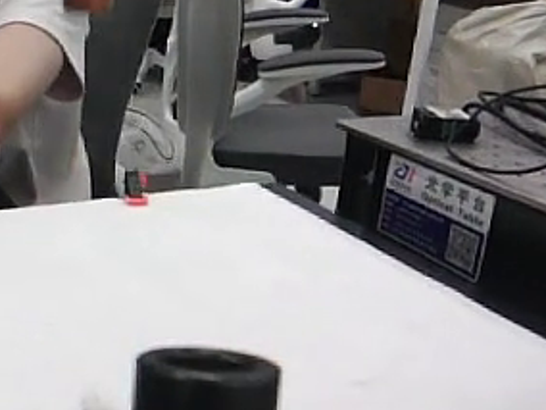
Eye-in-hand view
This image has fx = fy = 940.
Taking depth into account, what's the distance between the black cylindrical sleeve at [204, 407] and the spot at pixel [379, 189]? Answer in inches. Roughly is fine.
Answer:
28
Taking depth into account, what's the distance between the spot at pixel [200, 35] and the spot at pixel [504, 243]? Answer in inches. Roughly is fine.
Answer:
28
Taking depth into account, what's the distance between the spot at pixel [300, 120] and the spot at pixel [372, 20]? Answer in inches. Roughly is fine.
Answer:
63
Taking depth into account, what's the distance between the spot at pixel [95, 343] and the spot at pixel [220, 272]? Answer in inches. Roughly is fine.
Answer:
5
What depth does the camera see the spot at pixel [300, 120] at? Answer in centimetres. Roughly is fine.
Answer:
238
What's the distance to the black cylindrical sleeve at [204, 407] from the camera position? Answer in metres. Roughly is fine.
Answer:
0.10
